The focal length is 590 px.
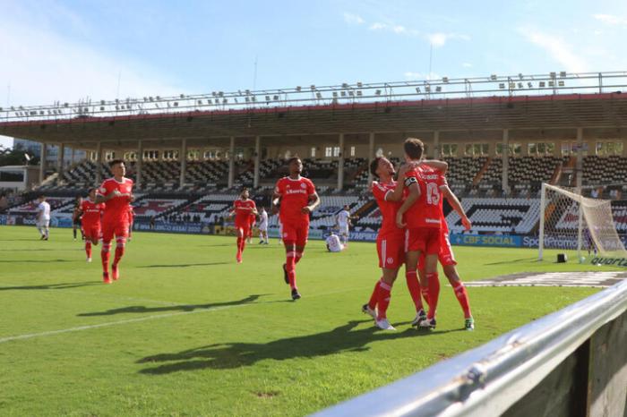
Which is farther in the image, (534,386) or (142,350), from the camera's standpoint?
(142,350)

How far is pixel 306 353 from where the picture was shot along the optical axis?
4852mm

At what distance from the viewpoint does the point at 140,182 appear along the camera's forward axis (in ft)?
200

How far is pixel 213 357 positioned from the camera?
15.1ft

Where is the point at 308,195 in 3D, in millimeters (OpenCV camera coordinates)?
(-75, -198, 8930)

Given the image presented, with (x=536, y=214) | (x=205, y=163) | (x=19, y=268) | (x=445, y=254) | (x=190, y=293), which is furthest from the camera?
(x=205, y=163)

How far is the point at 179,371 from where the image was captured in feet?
13.6

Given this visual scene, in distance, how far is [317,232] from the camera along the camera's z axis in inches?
1507

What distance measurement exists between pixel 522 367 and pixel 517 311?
6.35 m

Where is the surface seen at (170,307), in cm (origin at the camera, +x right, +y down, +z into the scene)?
(-178, 123, 729)

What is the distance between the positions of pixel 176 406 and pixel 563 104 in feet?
136

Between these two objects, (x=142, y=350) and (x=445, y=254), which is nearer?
(x=142, y=350)

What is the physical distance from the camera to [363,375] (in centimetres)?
413

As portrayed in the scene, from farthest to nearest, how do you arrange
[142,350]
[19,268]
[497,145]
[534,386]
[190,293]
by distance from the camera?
[497,145]
[19,268]
[190,293]
[142,350]
[534,386]

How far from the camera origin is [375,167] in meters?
6.85

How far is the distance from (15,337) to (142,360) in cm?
151

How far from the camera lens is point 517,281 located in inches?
457

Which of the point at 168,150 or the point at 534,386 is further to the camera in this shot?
the point at 168,150

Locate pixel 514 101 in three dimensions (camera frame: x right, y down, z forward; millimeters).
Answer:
(13899, -7398, 40469)

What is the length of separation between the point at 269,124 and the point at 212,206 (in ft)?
28.7

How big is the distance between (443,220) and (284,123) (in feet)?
145

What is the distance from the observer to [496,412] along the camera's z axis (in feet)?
4.18

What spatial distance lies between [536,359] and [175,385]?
9.38ft
